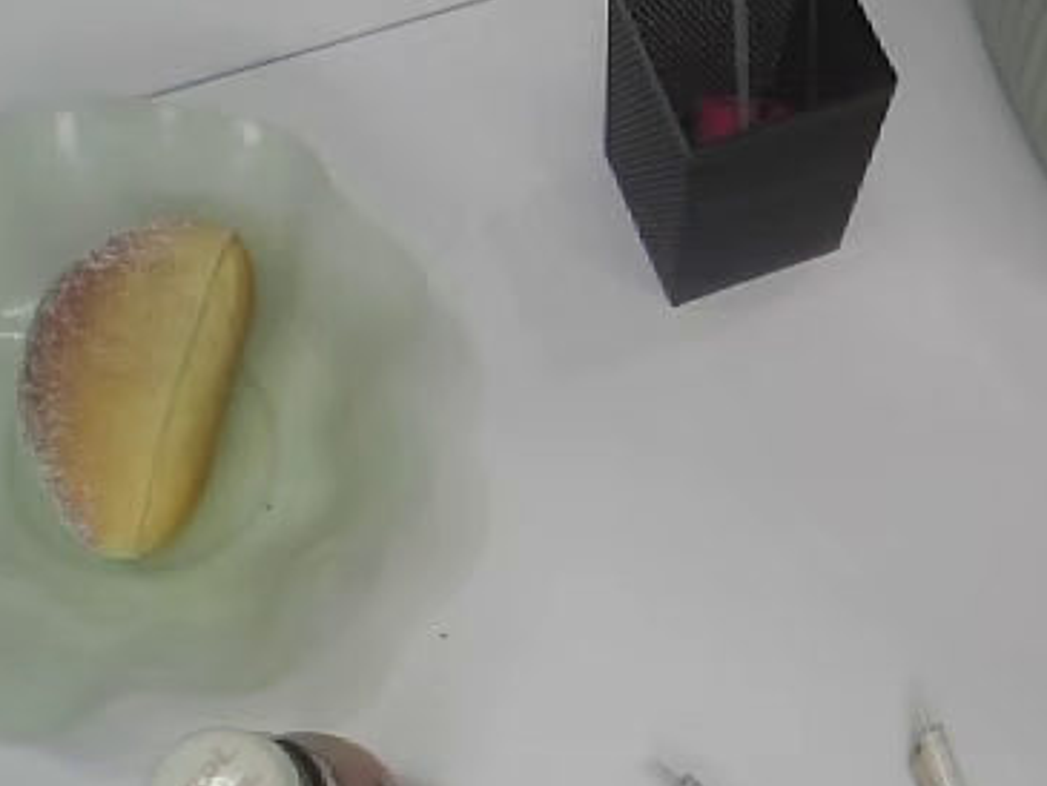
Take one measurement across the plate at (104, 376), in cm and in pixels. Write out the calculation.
True size: about 20.4 cm
Edge pixels: (104, 101), (104, 701)
Size in pixels = 701 - 101 = 600 px
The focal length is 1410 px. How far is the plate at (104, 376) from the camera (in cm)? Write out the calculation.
Depth = focal length * true size / size in pixels = 1410 * 20.4 / 600 = 47.9 cm
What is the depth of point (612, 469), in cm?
51.8
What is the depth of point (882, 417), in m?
0.53
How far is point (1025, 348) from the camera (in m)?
0.54
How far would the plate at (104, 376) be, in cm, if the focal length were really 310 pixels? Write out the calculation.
Depth = focal length * true size / size in pixels = 310 * 20.4 / 600 = 10.5 cm
